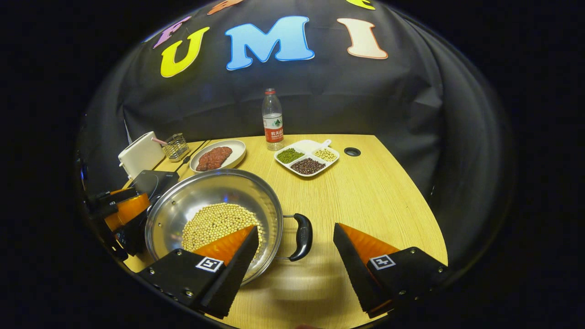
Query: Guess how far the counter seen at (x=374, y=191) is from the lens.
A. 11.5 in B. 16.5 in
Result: A
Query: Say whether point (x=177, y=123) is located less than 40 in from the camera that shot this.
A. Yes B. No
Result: A
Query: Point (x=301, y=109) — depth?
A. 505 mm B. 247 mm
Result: A
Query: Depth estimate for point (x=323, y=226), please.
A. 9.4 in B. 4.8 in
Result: A
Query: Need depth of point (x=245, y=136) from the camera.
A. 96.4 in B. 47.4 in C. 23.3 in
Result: C
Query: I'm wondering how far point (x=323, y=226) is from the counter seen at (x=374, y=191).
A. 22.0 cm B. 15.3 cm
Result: B
